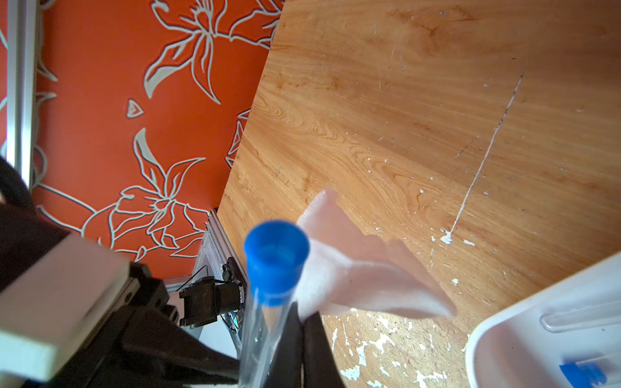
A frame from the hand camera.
pixel column 207, row 93 observed depth: 605 millimeters.
excess range of pixel column 127, row 151 relative to pixel column 193, row 307: 112 millimeters.
distance from pixel column 216, row 250 to pixel column 127, row 151: 356 millimeters.
